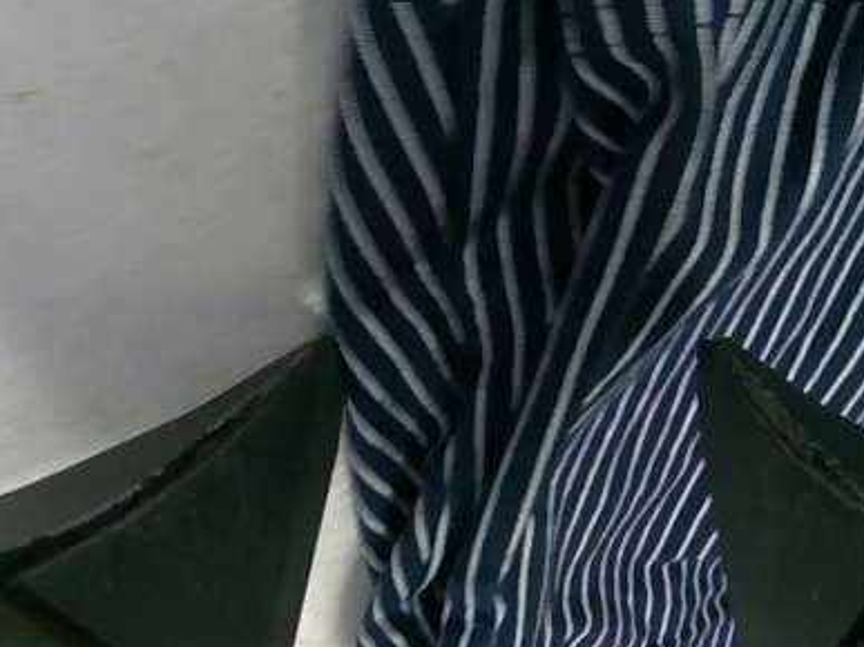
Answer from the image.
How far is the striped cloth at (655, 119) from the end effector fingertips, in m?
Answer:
0.05 m
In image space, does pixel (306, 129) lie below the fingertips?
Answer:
no
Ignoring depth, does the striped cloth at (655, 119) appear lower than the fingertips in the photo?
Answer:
no
